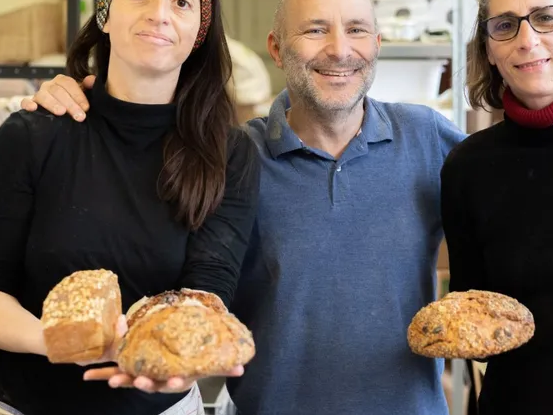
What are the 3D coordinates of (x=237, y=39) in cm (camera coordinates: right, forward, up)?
(-26, 533, 113)

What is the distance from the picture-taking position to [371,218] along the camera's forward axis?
65.7 inches

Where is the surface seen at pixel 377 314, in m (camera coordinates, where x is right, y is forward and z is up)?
(0.21, 1.64, -0.22)

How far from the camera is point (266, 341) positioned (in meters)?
1.67

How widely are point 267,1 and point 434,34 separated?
95.9 inches

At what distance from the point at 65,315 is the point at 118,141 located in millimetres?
394

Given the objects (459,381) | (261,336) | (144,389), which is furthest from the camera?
(459,381)

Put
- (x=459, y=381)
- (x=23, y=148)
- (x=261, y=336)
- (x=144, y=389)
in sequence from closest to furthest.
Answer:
(x=144, y=389), (x=23, y=148), (x=261, y=336), (x=459, y=381)

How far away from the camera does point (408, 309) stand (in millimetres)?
1665

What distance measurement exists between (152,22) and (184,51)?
0.26 feet

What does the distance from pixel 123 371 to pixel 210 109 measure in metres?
0.55

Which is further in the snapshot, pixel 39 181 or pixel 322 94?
pixel 322 94

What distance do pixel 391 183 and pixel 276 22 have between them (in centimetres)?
47

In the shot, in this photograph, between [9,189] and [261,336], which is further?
[261,336]

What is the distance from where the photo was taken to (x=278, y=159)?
67.5 inches

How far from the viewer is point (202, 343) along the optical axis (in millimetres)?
1210

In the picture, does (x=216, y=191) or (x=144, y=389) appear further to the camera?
(x=216, y=191)

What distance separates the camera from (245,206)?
1.53 meters

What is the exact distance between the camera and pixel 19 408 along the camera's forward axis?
4.57 feet

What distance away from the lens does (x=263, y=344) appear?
167 cm

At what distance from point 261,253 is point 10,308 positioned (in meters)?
0.53

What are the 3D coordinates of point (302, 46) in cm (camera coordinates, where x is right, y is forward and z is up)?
(6, 170, 35)

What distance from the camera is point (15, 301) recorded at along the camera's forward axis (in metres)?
1.37
